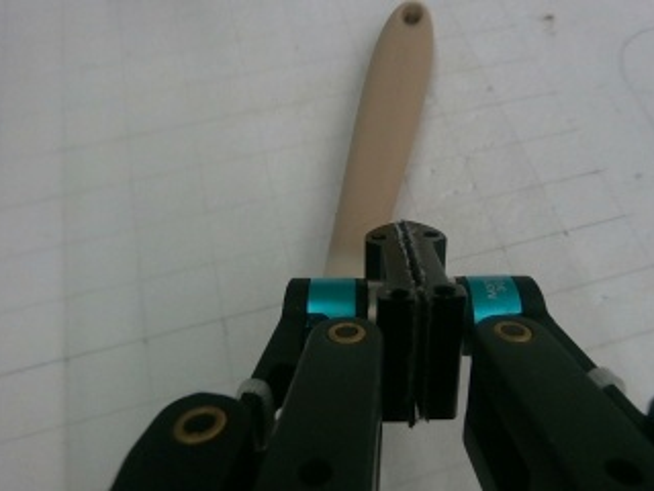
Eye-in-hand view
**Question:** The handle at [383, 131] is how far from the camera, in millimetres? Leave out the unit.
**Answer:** 157

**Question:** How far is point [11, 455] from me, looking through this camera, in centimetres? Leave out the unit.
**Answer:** 12.7

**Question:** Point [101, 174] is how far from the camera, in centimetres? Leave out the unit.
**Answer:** 16.4

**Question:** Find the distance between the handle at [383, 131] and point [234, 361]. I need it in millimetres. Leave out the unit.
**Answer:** 92

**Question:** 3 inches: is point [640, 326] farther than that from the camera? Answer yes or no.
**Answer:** Yes

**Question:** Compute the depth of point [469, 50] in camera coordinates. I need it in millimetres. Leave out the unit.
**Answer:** 184

